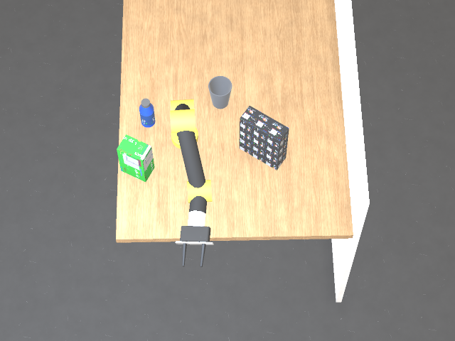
Query: what depth is the surface at (279, 153) at
Round it.
Result: 3.4 metres
Query: Of the bottle at (146, 113) and the surface at (427, 155), which is a longer way from the camera?
Result: the surface at (427, 155)
Query: The cup at (220, 91) — depth? Round it.
Result: 3.6 metres
Query: how far away is the surface at (279, 166) from the cup at (220, 91)
Round it.
Result: 0.3 metres
Query: In three-dimensional space, how far apart are the bottle at (146, 113) and the box at (136, 158)? Round it.
Result: 0.2 metres
Query: Give an estimate of the distance between the surface at (144, 173) and the surface at (377, 89). Round it.
Result: 1.3 metres
Query: Find the real distance, not the image one, between the surface at (427, 155) and the surface at (279, 153). Round it.
Result: 1.0 metres
